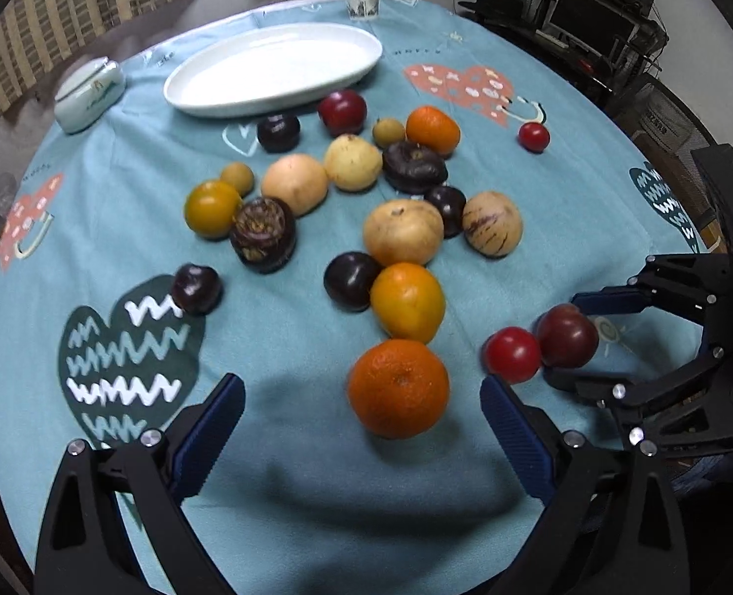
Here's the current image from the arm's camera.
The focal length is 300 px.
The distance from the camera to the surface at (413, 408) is 11.7 cm.
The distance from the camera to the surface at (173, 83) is 23.2 cm.
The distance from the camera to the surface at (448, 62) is 30.3 cm.
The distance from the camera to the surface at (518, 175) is 22.5 cm.
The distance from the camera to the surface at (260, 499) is 12.2 cm.
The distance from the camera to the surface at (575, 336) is 13.7 cm.
